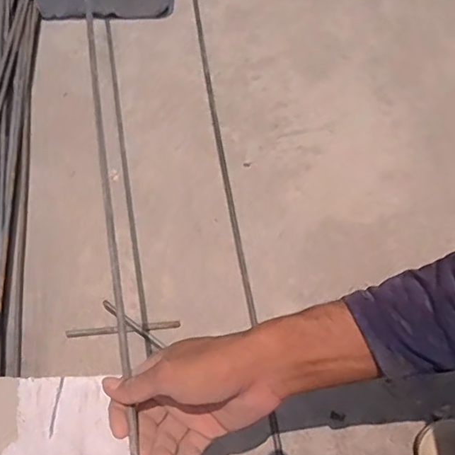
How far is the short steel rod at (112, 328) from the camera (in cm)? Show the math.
Opposite edges: (64, 332), (180, 324)
Physical size ≈ 13.3 cm
Size in the image = √((180 - 64)² + (332 - 324)²) = 116 px
Focal length ≈ 540 px
Distance = focal length × physical size / size in the image = 540 × 13.3 / 116 = 61.9 cm
